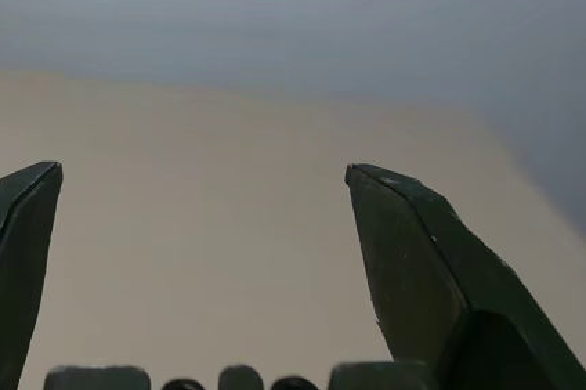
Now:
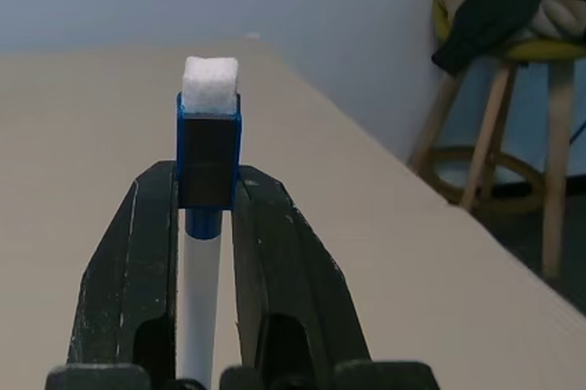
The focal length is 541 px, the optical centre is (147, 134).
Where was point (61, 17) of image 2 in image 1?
[253, 57]
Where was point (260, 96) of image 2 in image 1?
[464, 187]
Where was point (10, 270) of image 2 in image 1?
[186, 309]
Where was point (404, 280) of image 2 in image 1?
out of view
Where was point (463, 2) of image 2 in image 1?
out of view
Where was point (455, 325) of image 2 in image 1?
out of view
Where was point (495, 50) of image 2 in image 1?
out of view
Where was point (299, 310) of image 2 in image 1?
on the gripper
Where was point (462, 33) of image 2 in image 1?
out of view
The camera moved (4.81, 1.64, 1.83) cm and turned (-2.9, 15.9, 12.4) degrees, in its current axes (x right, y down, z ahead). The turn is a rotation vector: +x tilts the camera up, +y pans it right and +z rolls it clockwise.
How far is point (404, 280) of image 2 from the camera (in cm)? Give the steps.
In image 1: out of view, so can't triangulate
Estimated depth ≈ 40.8 cm
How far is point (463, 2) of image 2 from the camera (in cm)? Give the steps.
In image 1: out of view, so can't triangulate
Estimated depth ≈ 119.8 cm
